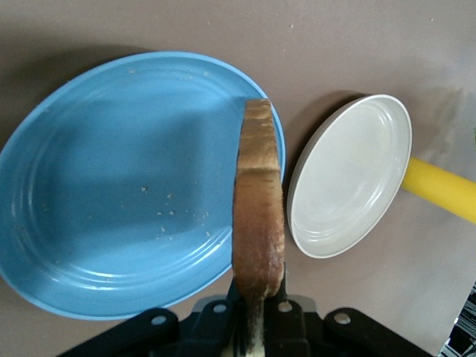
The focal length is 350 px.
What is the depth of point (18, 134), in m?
0.173
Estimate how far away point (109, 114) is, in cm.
21.1
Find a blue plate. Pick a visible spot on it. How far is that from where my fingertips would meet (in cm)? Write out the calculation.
Where the fingertips would meet: pixel (260, 281), depth ≈ 16.4 cm
Blue plate: pixel (115, 175), depth ≈ 22.9 cm
Forward = object depth - fingertip depth = 22.9 - 16.4 = 6.5 cm
Right of the fingertips ≈ -10.1 cm
Down from the fingertips ≈ -4.5 cm
Straight-line distance = √(forward² + right² + down²) = √(6.5² + (-10.1)² + (-4.5)²) = 12.8 cm
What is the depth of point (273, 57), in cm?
28.5
